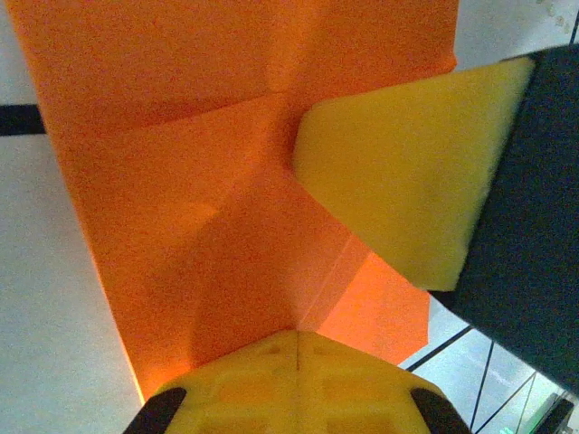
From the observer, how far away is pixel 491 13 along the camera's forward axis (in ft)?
0.339

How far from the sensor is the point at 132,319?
6.5cm

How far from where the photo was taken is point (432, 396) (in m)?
0.061

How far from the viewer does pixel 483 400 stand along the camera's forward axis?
0.213m

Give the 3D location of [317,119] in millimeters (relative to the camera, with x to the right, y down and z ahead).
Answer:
(6, -19, 68)

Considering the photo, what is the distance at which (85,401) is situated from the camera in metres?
0.065

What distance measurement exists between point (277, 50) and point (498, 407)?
10.71 inches

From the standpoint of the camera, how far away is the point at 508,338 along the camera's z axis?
4.9cm

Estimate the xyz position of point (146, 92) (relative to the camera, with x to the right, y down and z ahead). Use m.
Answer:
(-0.022, -0.020, 0.056)

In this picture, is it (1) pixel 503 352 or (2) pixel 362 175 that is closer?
(2) pixel 362 175

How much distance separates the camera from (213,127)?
6.4 centimetres

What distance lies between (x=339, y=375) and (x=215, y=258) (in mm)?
34

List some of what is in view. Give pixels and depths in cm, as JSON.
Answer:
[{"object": "creased orange paper", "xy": [181, 163], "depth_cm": 6.2}]

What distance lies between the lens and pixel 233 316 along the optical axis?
0.257 feet

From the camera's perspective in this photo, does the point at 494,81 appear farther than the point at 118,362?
No

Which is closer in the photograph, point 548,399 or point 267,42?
point 267,42

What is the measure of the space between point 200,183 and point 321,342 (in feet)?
0.151

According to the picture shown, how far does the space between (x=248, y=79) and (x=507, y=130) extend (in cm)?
4.3
